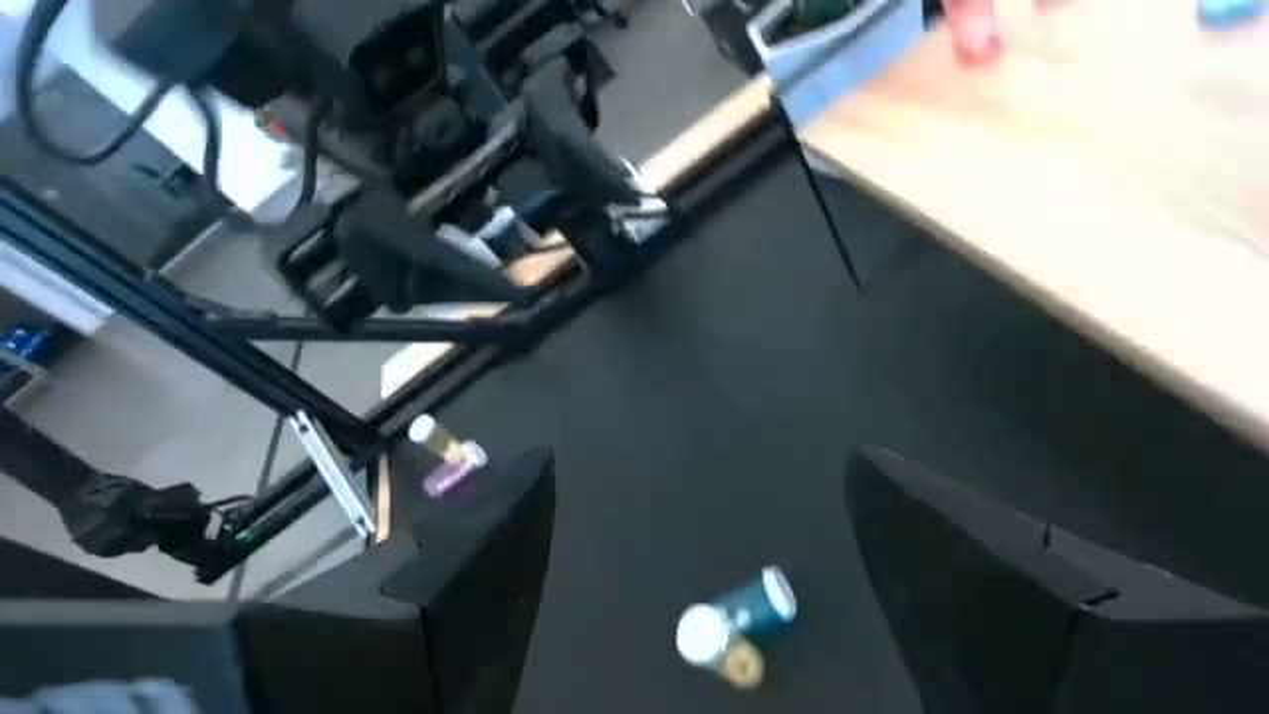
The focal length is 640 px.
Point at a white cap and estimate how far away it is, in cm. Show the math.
Position in the image: (702, 637)
Edge pixels: (677, 635), (730, 635)
Size in pixels = 730 − 677 = 53 px
Physical size ≈ 2.9 cm
Depth = focal length × physical size ÷ size in pixels = 640 × 2.9 ÷ 53 = 35.0 cm
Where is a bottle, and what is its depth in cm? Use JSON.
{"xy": [984, 36], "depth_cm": 35.6}
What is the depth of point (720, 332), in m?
0.56
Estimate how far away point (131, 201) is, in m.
4.67
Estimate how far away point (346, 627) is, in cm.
4.5
